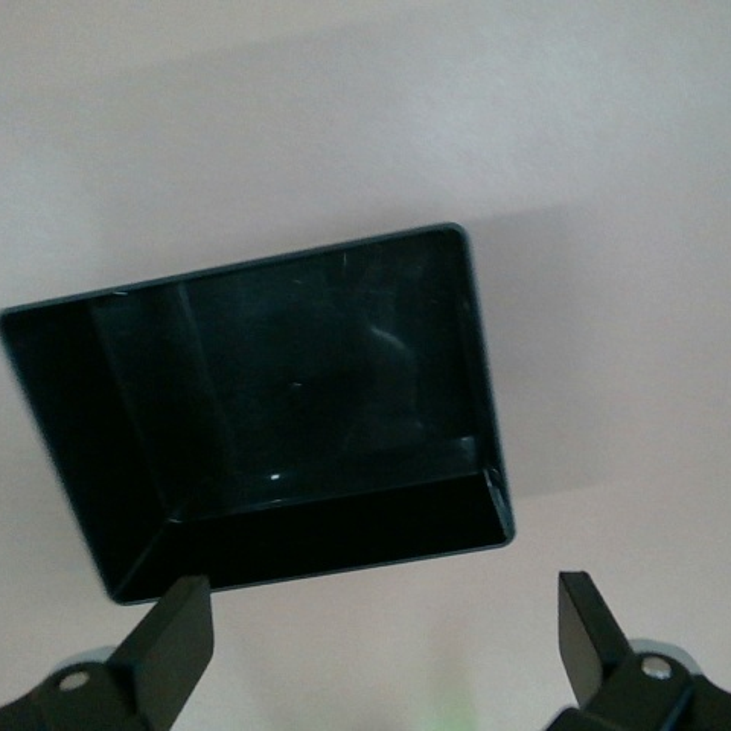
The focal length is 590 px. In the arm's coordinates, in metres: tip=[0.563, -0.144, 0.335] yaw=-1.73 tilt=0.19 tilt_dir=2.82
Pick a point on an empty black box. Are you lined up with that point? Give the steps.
Empty black box: at (316, 533)
Going straight down, the gripper lands at: (418, 319)
Error right in the image ≈ -0.088 m
Error up in the image ≈ -0.174 m
Image right, in the arm's axes = (cos(yaw), sin(yaw)) = (cos(-1.73), sin(-1.73)) = (-0.159, -0.987)
Image up, in the arm's axes = (-sin(yaw), cos(yaw)) = (0.987, -0.159)
Move = error right × image right + error up × image up = -0.088 × (-0.159, -0.987) + (-0.174) × (0.987, -0.159) = (-0.158, 0.115) m
Target = tip + move = (0.563, -0.144) + (-0.158, 0.115) = (0.405, -0.029) m
Length of the move = √((-0.158)² + 0.115²) = 0.195 m
Lined up (within 0.02 m)? 0.195 ≥ 0.02, so no
